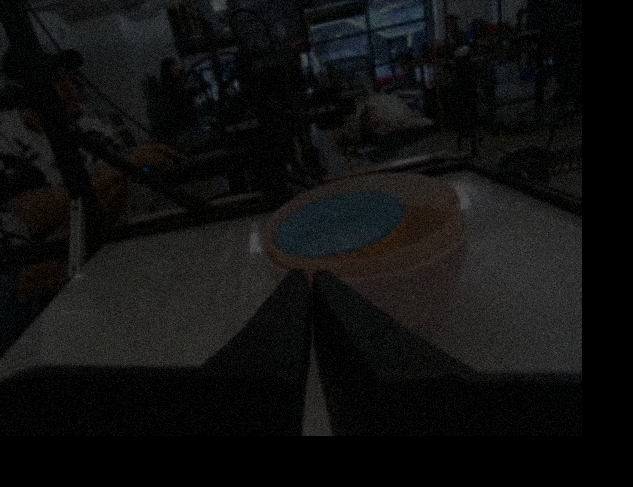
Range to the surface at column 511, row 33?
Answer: 366.1cm
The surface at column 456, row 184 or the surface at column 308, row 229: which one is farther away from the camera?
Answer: The surface at column 456, row 184
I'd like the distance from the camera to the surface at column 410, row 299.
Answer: 29.7cm
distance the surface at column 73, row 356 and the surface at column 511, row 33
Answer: 434.1cm
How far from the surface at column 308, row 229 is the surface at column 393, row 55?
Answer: 426.8cm
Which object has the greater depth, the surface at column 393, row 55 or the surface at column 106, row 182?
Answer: The surface at column 393, row 55
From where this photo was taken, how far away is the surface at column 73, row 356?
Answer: 41.8cm
